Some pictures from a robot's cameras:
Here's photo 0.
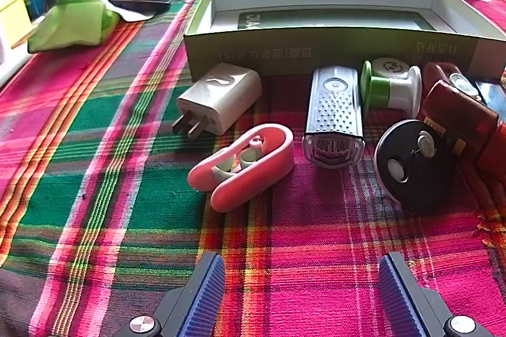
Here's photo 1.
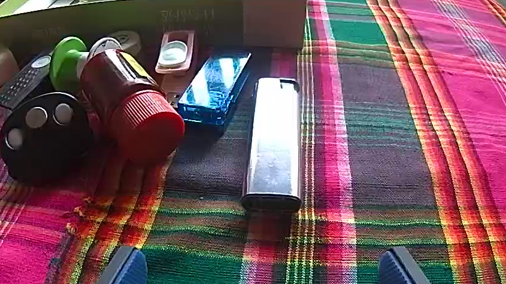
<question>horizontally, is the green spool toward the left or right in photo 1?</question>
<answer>left</answer>
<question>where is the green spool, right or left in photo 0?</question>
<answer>right</answer>
